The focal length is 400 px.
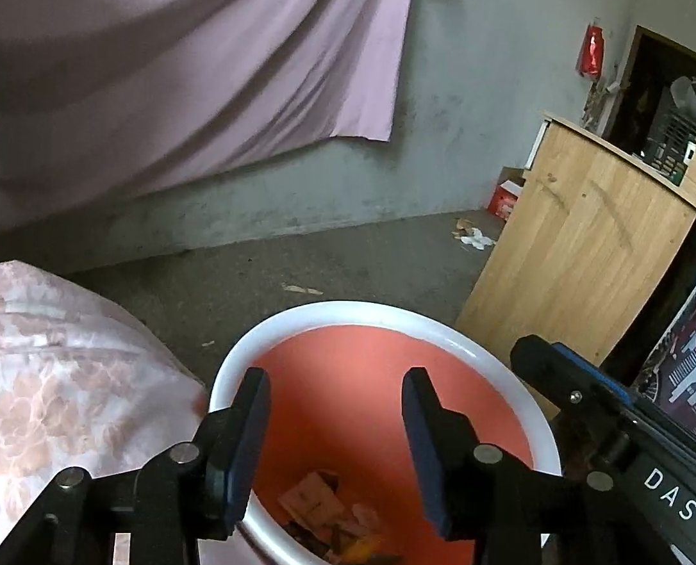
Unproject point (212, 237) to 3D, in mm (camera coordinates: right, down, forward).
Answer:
(-430, -141, 1197)

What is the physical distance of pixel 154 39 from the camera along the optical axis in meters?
0.685

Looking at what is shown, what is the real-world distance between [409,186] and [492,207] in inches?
34.73

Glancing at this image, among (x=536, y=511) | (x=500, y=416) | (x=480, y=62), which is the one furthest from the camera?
(x=480, y=62)

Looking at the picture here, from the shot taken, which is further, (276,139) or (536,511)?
(276,139)

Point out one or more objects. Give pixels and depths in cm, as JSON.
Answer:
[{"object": "bin", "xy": [484, 353], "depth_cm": 37.3}, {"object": "scraps", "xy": [472, 237], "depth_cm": 189.0}]

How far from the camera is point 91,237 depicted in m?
0.909

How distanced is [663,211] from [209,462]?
884 millimetres

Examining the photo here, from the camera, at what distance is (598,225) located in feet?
2.404

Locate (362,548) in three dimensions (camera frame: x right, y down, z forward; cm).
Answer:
(2.2, 33.7, 41.9)

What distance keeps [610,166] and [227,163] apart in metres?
0.963

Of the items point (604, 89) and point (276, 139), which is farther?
point (604, 89)

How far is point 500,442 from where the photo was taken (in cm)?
32.5

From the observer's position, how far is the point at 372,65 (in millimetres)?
1095

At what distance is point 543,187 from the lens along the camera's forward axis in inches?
32.12

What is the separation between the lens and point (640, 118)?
2959mm

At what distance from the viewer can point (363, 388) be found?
1.304ft

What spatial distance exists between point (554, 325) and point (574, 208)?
28.4 cm
